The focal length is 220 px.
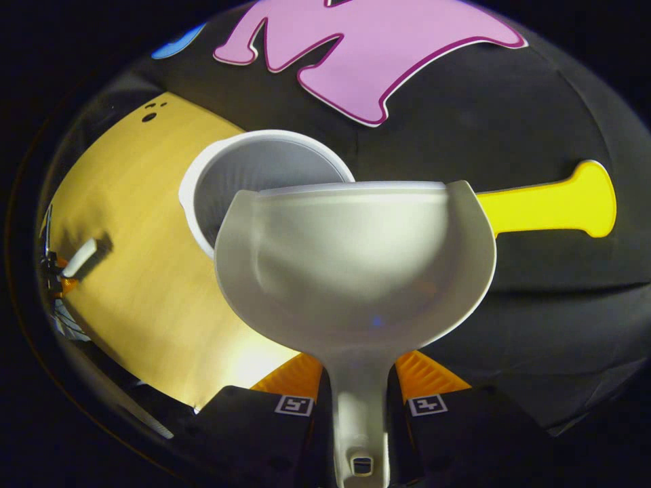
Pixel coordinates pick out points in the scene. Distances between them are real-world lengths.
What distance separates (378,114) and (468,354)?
740 mm

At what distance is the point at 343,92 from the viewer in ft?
0.749

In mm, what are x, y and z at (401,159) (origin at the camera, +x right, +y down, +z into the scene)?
(114, -152, 301)

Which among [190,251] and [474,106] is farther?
[190,251]

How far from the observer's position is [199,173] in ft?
0.719

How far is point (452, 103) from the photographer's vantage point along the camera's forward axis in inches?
6.60

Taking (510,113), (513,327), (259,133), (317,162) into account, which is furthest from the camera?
(513,327)

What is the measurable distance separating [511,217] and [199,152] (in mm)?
683

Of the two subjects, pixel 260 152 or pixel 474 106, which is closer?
pixel 474 106

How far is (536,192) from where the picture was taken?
6.54 inches

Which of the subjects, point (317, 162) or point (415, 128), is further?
point (317, 162)

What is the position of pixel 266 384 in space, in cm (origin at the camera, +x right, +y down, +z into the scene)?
(-3.4, 7.9, 8.5)

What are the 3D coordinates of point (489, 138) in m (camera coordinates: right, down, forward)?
(0.192, -0.151, 0.178)

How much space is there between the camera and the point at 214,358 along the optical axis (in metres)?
0.348

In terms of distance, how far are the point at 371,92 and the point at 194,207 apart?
0.872 feet

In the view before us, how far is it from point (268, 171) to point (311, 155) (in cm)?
7.4

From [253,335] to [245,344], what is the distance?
2.9cm

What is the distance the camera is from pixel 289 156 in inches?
12.06

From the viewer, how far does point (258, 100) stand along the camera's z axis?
325 millimetres

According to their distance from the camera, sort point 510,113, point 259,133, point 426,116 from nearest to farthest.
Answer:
point 510,113 → point 426,116 → point 259,133

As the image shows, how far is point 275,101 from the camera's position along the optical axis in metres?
0.304

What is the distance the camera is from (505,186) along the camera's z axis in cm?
22.0

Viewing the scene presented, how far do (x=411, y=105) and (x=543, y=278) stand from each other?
19.30 inches
